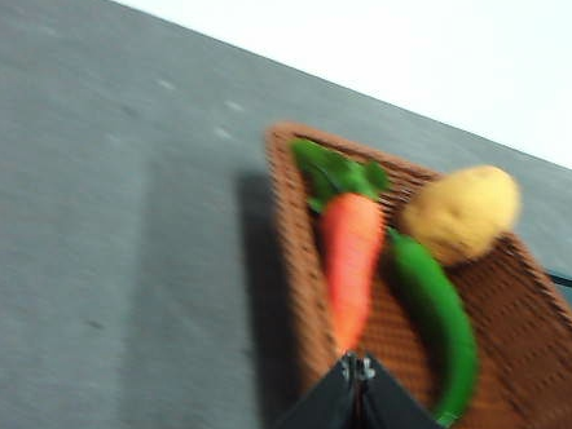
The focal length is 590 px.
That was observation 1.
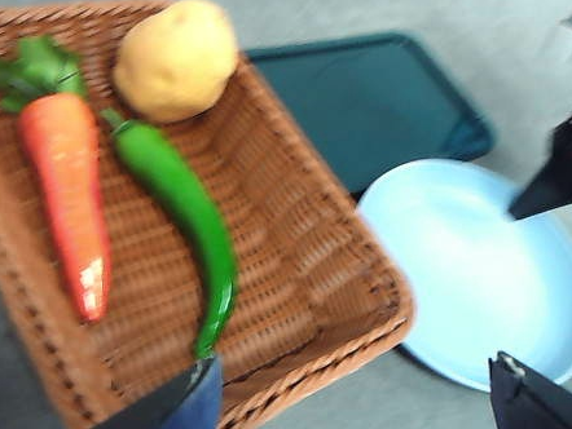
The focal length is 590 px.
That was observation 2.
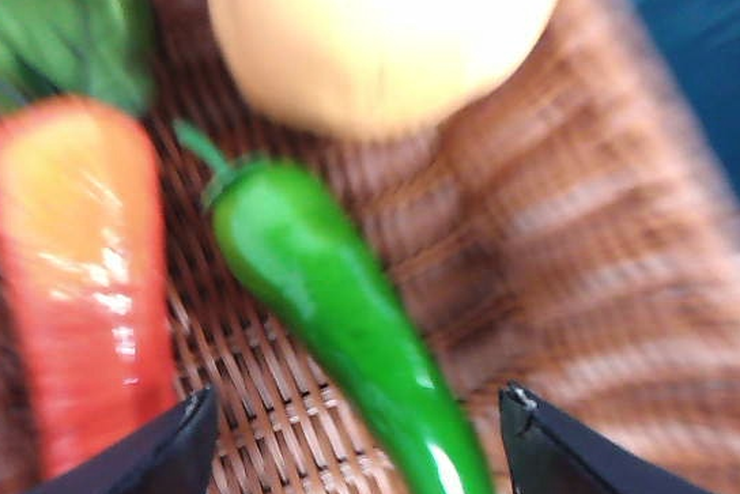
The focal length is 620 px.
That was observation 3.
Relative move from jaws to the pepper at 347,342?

left: 3 mm, up: 2 mm, forward: 28 mm

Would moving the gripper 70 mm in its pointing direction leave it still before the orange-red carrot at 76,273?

no

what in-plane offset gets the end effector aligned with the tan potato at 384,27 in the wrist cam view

right: 5 mm, up: 76 mm

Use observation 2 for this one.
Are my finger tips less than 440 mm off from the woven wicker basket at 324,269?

yes

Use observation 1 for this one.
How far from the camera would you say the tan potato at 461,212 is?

about 406 mm

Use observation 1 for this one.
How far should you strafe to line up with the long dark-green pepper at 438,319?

right: 48 mm

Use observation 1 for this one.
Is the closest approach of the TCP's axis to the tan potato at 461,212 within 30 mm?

no

